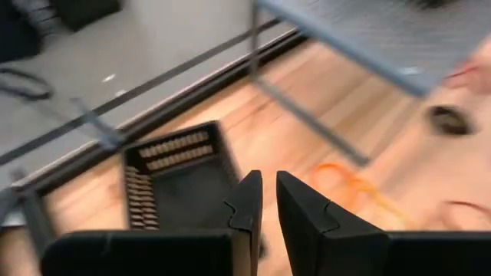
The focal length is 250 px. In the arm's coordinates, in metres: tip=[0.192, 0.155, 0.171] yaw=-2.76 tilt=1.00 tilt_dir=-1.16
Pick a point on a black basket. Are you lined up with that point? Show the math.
Black basket: at (181, 177)
Going straight down, the gripper lands at: (266, 266)
Error right in the image: about -0.102 m
Error up in the image: about 0.099 m
Image right, in the arm's axes = (cos(yaw), sin(yaw)) = (cos(-2.76), sin(-2.76)) = (-0.928, -0.372)
Image up, in the arm's axes = (-sin(yaw), cos(yaw)) = (0.372, -0.928)
Move = error right * image right + error up * image up = -0.102 * (-0.928, -0.372) + 0.099 * (0.372, -0.928) = (0.131, -0.054) m
Target = tip + move = (0.192, 0.155) + (0.131, -0.054) = (0.323, 0.101) m
Length of the move = sqrt(0.131^2 + (-0.054)^2) = 0.142 m
Lined up (within 0.02 m)? 0.142 >= 0.02, so no
